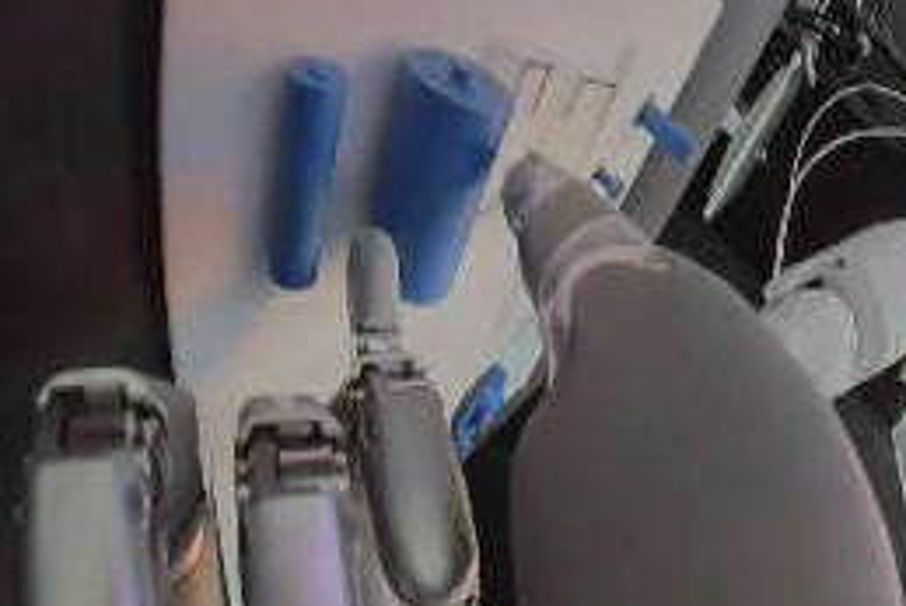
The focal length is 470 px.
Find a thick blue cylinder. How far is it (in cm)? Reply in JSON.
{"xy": [446, 159], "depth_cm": 12.3}
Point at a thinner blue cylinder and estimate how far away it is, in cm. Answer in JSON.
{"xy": [302, 166], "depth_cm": 10.1}
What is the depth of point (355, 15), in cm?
10.4
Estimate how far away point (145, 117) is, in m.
0.078
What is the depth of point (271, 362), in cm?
15.5
